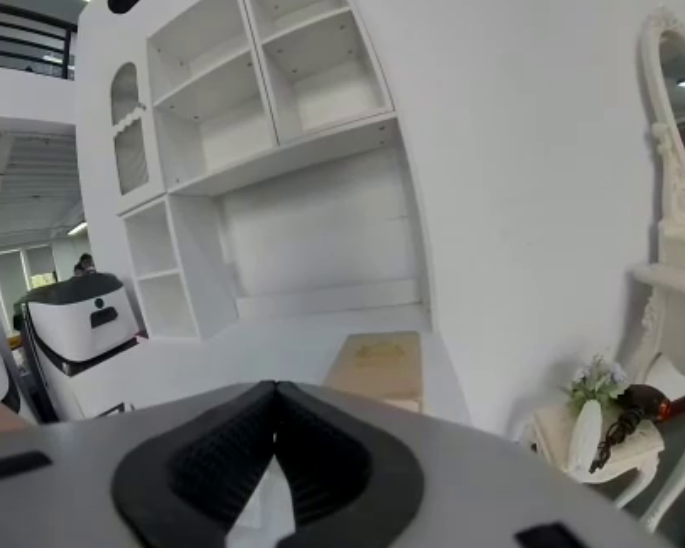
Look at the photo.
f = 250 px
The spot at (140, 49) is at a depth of 525 mm.
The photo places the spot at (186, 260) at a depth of 709 mm.
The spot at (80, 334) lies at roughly 767 mm from the camera.
